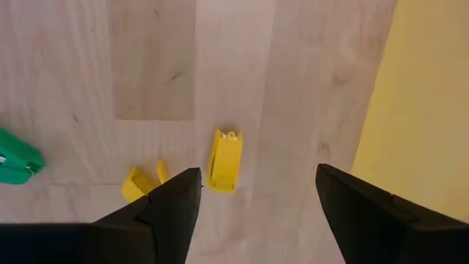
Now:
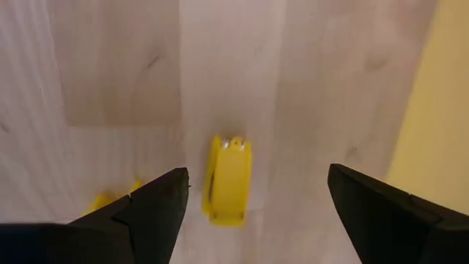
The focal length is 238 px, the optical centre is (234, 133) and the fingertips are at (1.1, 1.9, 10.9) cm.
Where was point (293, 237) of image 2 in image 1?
[275, 210]
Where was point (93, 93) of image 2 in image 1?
[134, 97]
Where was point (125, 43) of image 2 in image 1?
[158, 63]
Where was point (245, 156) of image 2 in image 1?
[238, 145]
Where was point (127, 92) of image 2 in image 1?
[156, 96]
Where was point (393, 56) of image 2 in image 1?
[354, 75]
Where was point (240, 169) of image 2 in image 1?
[234, 154]
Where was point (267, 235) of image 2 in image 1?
[255, 208]
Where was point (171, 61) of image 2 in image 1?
[188, 76]
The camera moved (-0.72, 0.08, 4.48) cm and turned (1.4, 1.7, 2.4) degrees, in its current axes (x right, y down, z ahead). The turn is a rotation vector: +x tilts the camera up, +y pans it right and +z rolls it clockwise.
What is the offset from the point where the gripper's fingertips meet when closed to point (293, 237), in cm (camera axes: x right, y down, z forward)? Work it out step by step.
In image 1: (275, 210)
Lens distortion: small
Without the rotation = (275, 210) rotated by (-1.4, -1.7, -2.4) degrees = (271, 214)
Parallax in y = 214 - 237 = -23 px
Pixels from centre = 214 - 133 = 81 px
Depth = (focal length * move down - pixels from centre * move ahead) / parallax = (238 * 0.08 - 81 * 4.48) / (-23) = (19.04 - 362.88) / (-23) = -343.84 / (-23) = 14.9 cm
Right of the camera = (x - centre x) * depth / focal length = (293 - 234) * 14.9 / 238 = 3.7 cm
Down from the camera = (y - centre y) * depth / focal length = (237 - 133) * 14.9 / 238 = 6.5 cm
Offset = (right, down, depth) - fingertips = (3.7, 6.5, 14.9) - (1.1, 1.9, 10.9) = (2.6, 4.6, 4.0) cm
Is that point where the fingertips would close? no
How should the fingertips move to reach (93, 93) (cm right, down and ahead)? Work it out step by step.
In image 1: (134, 97)
Lens distortion: small
Without the rotation = (134, 97) rotated by (-1.4, -1.7, -2.4) degrees = (125, 107)
Parallax in x = 125 - 93 = 32 px
Pixels from centre = 125 - 234 = -109 px
Depth = (focal length * move right - pixels from centre * move ahead) / parallax = (238 * (-0.72) - (-109) * 4.48) / 32 = (-171.36 - (-488.32)) / 32 = 316.96 / 32 = 9.9 cm
Right of the camera = (x - centre x) * depth / focal length = (93 - 234) * 9.9 / 238 = -5.9 cm
Down from the camera = (y - centre y) * depth / focal length = (93 - 133) * 9.9 / 238 = -1.7 cm
Offset = (right, down, depth) - fingertips = (-5.9, -1.7, 9.9) - (1.1, 1.9, 10.9) = (-7.0, -3.6, -1.0) cm
Is that point where the fingertips would close? no
